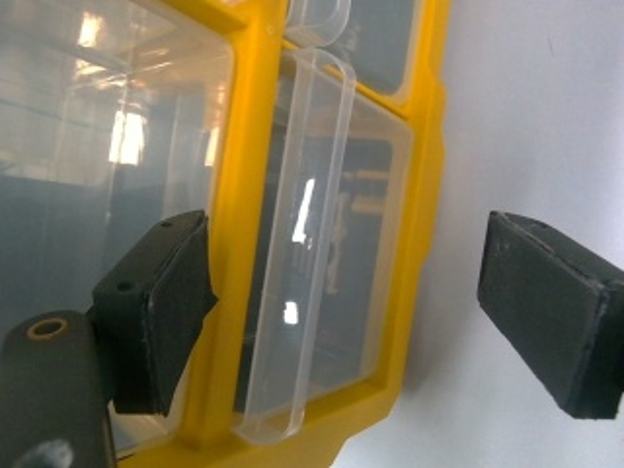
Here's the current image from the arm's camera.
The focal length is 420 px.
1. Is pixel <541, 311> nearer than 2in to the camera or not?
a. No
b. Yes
a
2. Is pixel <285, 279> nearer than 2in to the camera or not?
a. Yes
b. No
b
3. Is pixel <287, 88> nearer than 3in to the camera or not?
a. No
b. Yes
a
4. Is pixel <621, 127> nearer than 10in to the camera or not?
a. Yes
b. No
a
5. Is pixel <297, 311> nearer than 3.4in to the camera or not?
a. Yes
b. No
b
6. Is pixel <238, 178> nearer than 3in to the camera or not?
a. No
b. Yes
a
